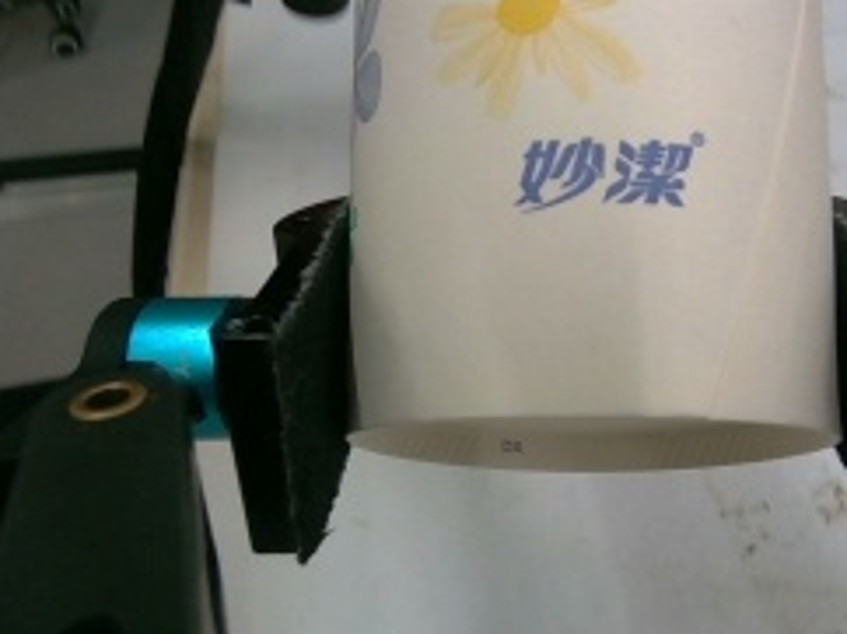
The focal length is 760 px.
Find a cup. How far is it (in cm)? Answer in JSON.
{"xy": [589, 173], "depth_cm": 7.6}
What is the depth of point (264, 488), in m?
0.078
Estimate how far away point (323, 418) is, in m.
0.085
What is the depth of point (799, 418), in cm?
8.0
